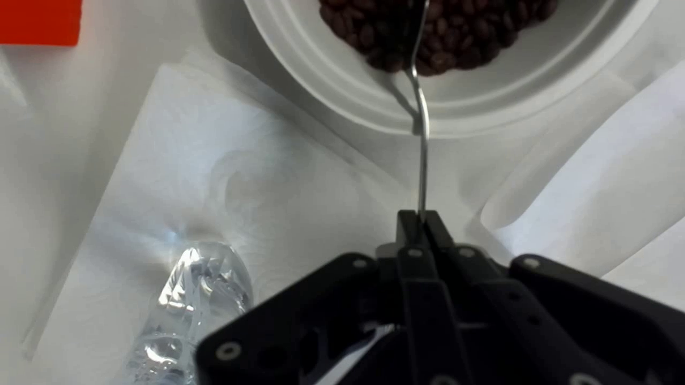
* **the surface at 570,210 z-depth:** 22 centimetres
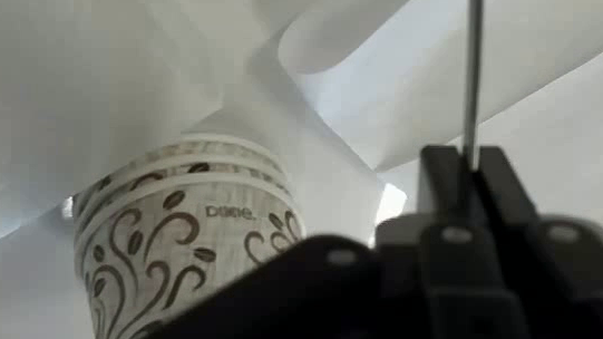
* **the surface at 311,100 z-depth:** 29 centimetres
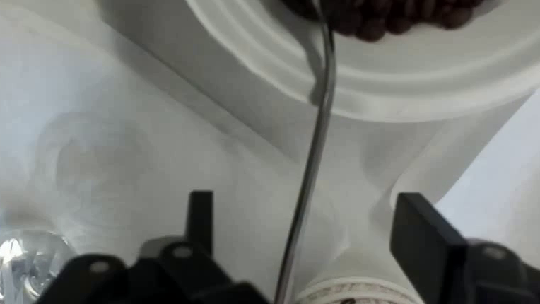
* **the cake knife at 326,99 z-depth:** 17 centimetres
